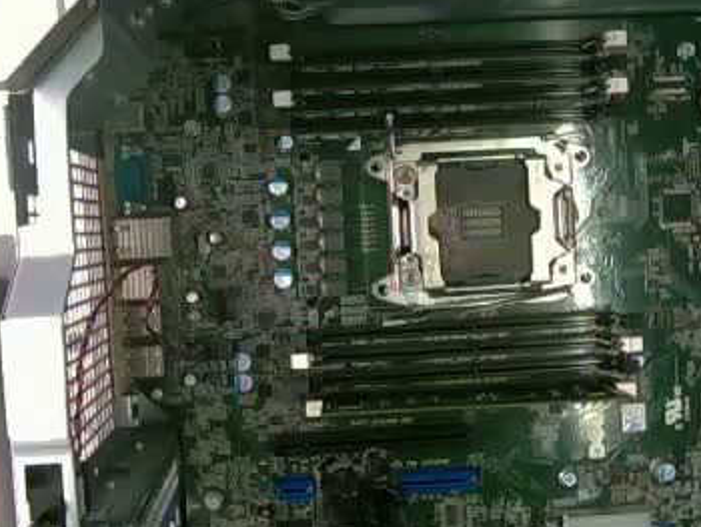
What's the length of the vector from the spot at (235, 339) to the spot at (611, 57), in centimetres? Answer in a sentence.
Measured in 3D, the distance from the spot at (235, 339) to the spot at (611, 57) is 21 centimeters.
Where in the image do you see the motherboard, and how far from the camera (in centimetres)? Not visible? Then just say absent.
(683, 229), 37 centimeters
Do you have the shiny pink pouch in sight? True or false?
false
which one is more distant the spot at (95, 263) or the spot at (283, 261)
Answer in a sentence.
In this photo, of the spot at (95, 263) and the spot at (283, 261), the more distant one is the spot at (283, 261).
